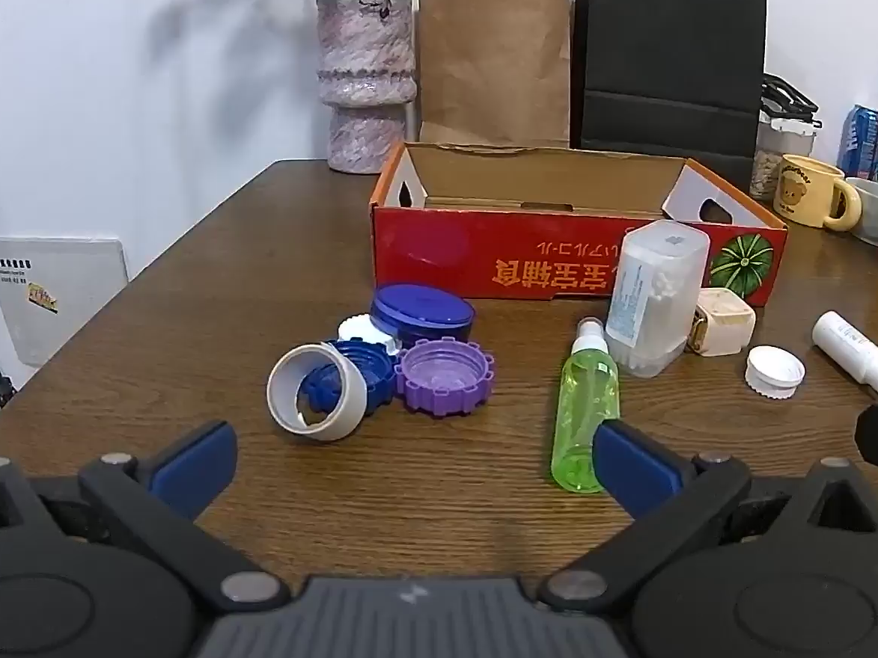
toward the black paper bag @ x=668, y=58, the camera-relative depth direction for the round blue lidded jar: farther
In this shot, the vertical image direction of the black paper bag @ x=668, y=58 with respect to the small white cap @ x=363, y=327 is up.
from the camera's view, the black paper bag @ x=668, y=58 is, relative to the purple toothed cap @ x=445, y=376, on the right.
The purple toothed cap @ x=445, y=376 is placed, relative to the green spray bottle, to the left in this shot.
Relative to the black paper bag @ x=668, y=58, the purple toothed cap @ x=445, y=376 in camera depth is closer.
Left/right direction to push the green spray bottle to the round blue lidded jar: left.
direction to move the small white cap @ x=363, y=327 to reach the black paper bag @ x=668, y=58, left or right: right
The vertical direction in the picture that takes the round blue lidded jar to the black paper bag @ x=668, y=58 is up.
